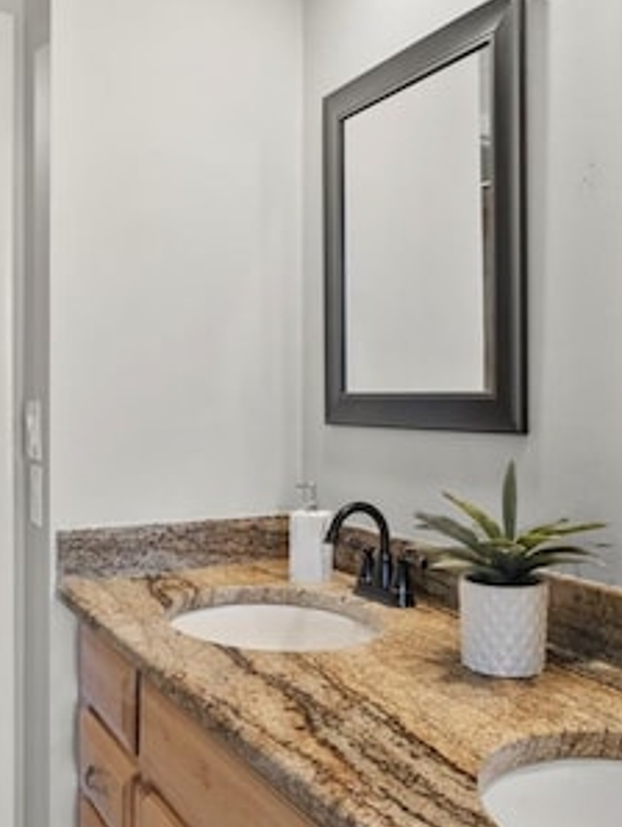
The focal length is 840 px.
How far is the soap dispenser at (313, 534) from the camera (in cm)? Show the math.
Opposite edges: (311, 483), (310, 586)
Real size ≈ 20.5 cm
Size in pixels = √((311 - 310)² + (586 - 483)²) = 103 px
Distance from the camera = focal length · real size / size in pixels = 840 · 20.5 / 103 = 167.2 cm
